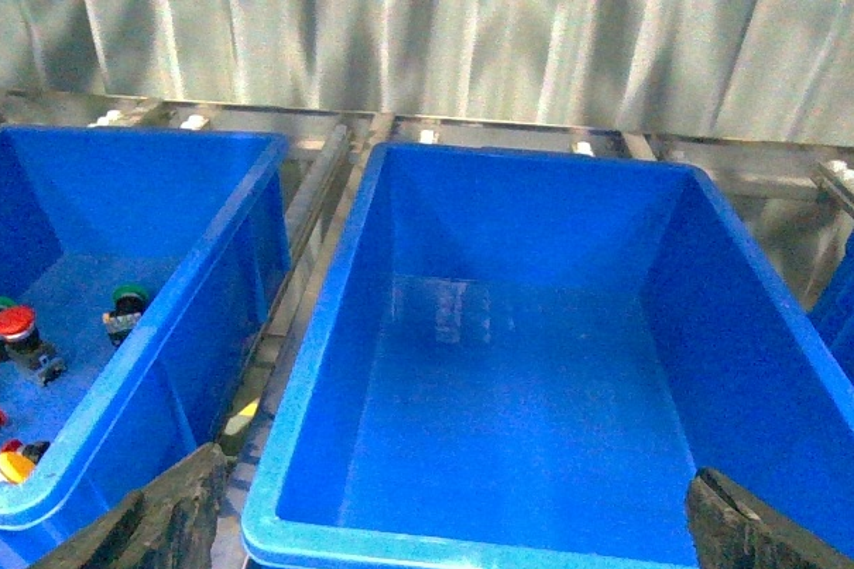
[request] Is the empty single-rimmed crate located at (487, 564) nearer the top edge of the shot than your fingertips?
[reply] no
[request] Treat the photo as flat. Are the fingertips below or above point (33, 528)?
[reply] above
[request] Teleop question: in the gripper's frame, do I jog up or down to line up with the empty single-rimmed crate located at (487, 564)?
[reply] down
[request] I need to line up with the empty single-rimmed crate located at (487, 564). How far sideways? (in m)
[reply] 0.029 to the right
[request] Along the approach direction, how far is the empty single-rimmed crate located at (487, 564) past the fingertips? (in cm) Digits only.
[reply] 9.3
